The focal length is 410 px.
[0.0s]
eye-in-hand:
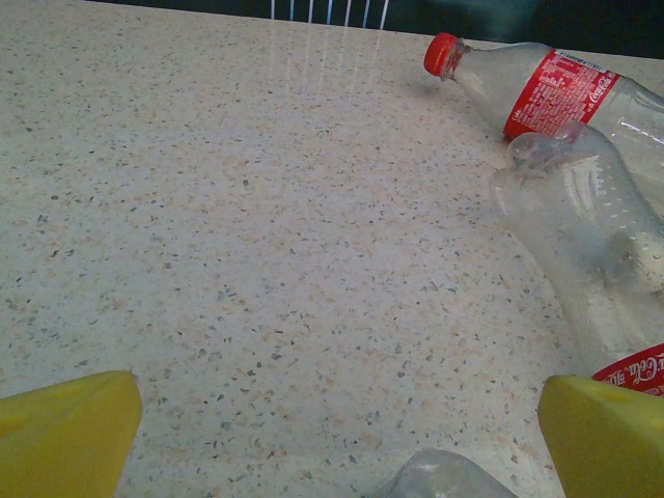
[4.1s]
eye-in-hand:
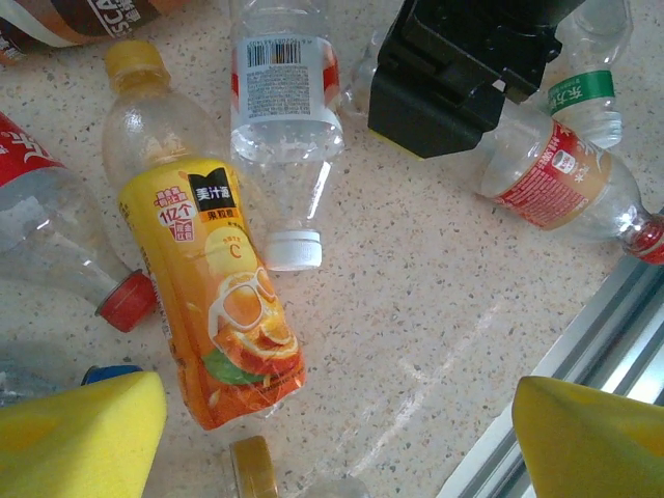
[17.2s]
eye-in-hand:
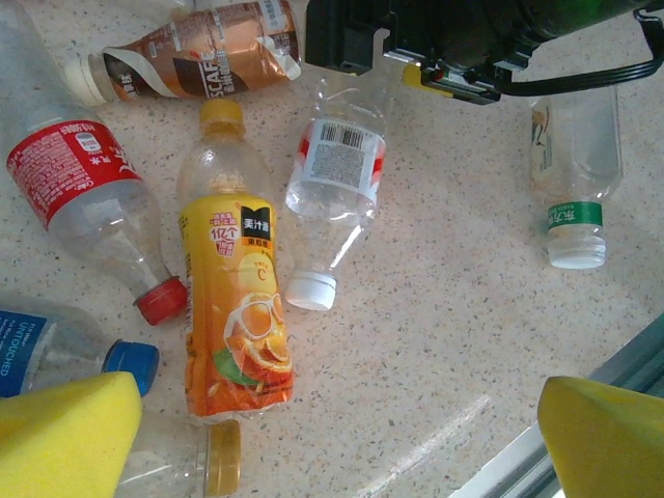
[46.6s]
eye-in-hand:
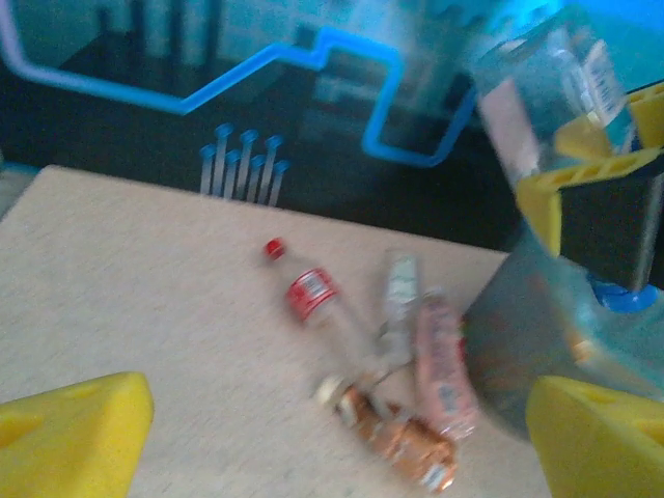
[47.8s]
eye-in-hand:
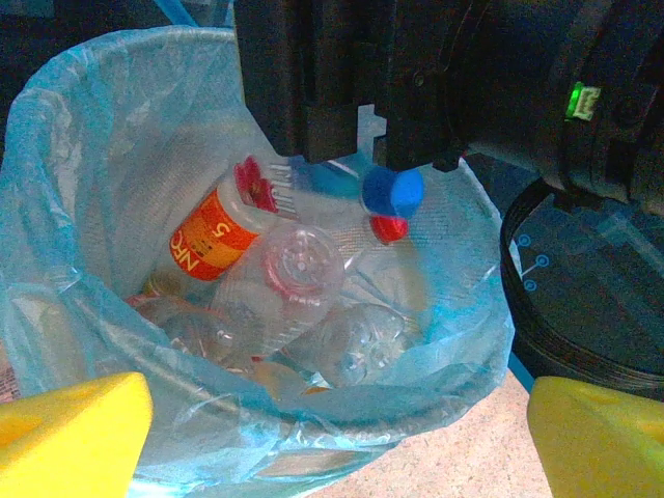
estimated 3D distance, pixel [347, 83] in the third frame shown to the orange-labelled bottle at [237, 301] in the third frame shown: 219 millimetres.
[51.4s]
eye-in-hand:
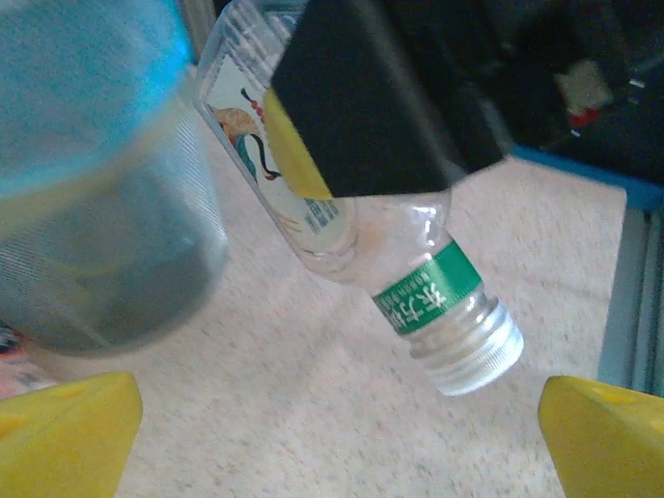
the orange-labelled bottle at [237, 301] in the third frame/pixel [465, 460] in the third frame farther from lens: Pixel [465, 460] in the third frame.
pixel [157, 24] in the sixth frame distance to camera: 227 millimetres.
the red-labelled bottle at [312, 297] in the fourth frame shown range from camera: 505 millimetres.
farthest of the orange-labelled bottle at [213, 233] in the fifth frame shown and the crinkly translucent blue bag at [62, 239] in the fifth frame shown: The orange-labelled bottle.
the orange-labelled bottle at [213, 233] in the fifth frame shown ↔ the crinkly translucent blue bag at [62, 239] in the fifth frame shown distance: 190 millimetres.
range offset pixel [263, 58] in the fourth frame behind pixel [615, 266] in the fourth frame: 343 millimetres.
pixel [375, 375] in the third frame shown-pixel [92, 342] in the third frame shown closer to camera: Pixel [92, 342] in the third frame shown.
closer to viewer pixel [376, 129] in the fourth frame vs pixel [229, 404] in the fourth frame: Pixel [229, 404] in the fourth frame.
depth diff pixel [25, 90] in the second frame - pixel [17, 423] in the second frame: 170 millimetres.
